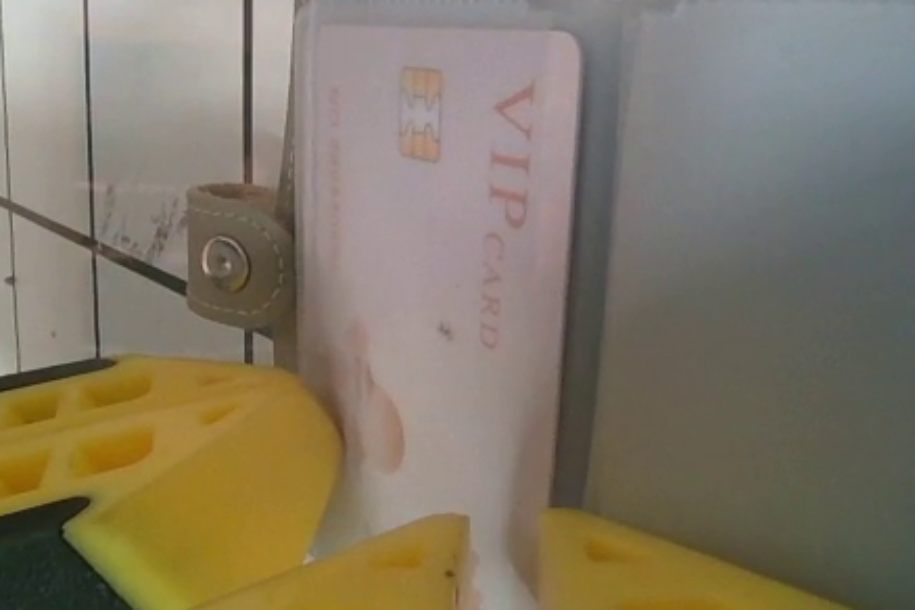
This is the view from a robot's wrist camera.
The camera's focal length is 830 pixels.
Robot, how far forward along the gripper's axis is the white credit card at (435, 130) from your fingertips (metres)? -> 0.025 m
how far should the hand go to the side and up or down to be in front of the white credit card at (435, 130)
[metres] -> 0.008 m to the left; 0.042 m up
